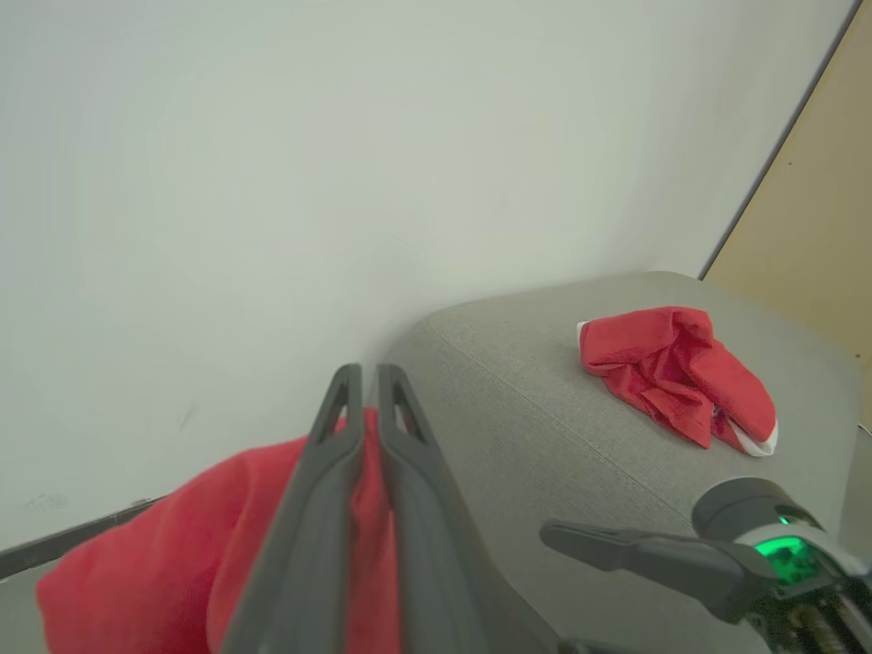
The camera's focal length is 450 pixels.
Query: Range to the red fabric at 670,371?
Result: 489 mm
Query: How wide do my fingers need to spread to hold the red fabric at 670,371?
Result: 114 mm
